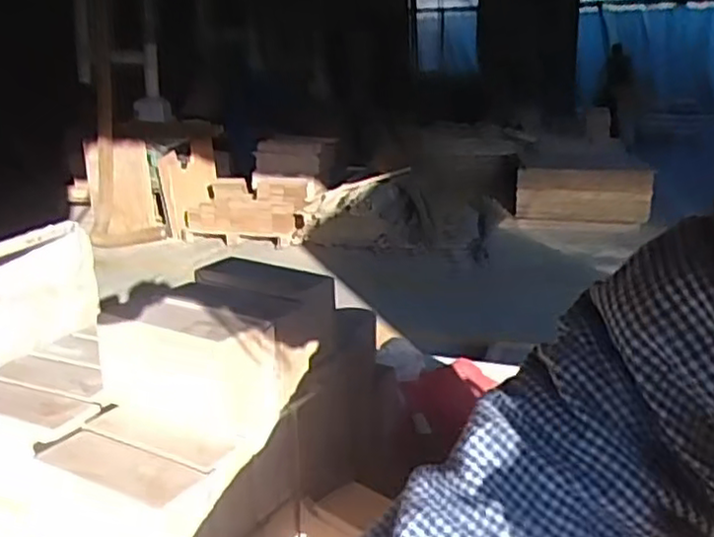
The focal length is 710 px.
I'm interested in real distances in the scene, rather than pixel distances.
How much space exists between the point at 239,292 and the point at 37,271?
0.349 metres

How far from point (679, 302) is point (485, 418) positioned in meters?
0.090

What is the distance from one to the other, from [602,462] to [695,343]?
0.182ft

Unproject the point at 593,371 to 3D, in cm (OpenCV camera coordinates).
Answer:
(9.3, 4.1, 28.0)

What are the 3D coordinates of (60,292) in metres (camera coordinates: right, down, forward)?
(-0.351, 0.029, 0.840)

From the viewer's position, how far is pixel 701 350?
0.825ft

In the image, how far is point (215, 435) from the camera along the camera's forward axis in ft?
1.610

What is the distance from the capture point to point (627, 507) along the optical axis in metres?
0.260

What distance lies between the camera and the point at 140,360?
20.23 inches

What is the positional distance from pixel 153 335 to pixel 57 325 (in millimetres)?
425

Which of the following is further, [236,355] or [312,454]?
[312,454]

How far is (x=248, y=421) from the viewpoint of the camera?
0.507m

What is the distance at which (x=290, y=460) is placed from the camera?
0.553 m

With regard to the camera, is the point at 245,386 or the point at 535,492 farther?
the point at 245,386

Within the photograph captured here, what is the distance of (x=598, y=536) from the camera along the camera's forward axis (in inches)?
10.47

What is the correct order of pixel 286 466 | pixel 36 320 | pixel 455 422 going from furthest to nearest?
pixel 455 422 → pixel 36 320 → pixel 286 466

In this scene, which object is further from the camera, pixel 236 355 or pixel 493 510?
pixel 236 355

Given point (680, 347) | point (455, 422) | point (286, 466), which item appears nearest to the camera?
point (680, 347)

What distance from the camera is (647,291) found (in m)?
0.268

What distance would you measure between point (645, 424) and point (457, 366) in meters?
0.741

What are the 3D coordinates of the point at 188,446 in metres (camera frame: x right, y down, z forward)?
(-0.115, 0.122, 0.485)

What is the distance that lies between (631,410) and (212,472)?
29.7cm

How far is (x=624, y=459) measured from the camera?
0.853ft
